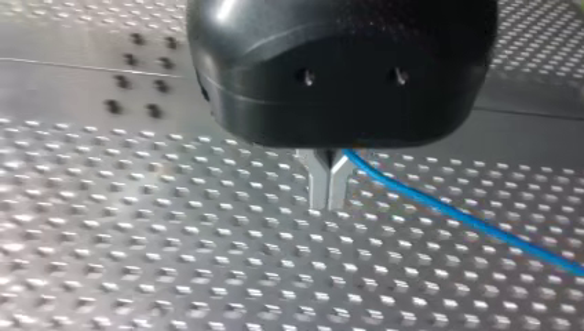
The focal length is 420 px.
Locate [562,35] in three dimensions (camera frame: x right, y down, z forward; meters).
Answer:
(0.318, -0.172, 0.501)

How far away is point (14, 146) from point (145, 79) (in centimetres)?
10.9

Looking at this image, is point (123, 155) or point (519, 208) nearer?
point (123, 155)

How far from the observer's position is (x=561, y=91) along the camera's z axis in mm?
424

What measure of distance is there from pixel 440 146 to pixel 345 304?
6.56 inches

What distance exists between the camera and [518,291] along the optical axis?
0.897 ft

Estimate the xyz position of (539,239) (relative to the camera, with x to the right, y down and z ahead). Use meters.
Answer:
(0.173, 0.043, 0.300)

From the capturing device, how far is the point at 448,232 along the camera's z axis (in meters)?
0.29

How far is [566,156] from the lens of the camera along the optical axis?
14.24 inches

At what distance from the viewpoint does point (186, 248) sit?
0.841 feet

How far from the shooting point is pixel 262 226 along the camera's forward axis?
274mm

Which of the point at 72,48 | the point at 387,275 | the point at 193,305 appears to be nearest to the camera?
the point at 193,305

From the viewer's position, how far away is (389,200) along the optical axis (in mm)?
304

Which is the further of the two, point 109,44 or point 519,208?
point 109,44

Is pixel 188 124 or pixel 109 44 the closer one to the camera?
pixel 188 124

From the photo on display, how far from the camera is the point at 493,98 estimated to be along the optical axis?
1.313 feet

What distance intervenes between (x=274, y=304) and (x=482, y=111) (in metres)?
0.27

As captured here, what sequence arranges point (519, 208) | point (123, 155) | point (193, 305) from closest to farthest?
1. point (193, 305)
2. point (123, 155)
3. point (519, 208)

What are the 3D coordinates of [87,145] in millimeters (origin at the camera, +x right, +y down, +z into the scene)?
(-147, -23, 295)

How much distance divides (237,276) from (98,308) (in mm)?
76

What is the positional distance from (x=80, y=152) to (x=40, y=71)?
9.8 cm

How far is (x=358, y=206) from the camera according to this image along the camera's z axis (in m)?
0.30

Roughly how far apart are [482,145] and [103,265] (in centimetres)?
30.2
